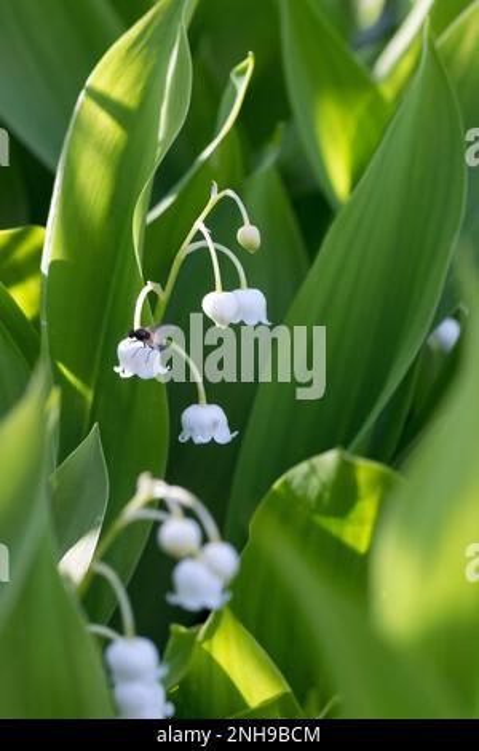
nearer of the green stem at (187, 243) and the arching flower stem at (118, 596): The arching flower stem.
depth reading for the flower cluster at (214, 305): 32.8 cm.
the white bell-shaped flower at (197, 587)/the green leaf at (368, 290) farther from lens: The green leaf.
